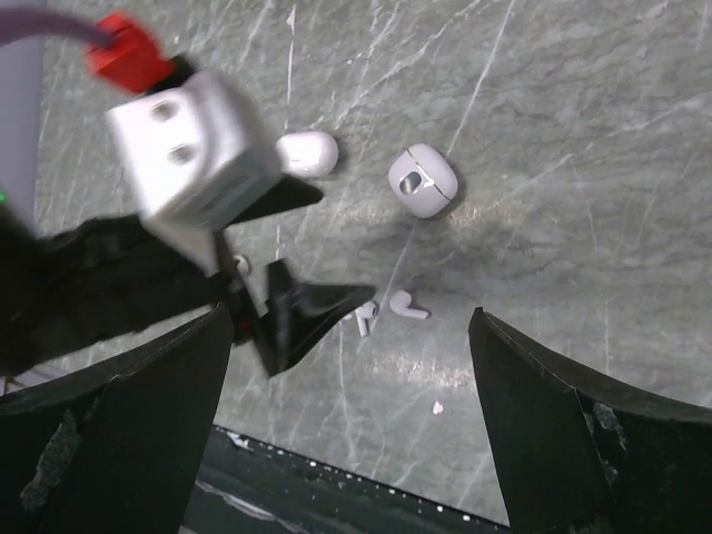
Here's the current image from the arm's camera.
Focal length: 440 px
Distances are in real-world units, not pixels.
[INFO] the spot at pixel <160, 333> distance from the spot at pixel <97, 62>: 43.3 cm
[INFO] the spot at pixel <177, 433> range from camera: 10.7 cm
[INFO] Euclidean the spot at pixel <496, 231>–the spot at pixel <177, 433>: 26.6 cm
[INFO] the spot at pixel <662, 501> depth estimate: 5.6 cm
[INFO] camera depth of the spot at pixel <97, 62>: 13.8 cm
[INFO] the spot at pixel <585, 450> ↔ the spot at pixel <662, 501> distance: 1.4 cm
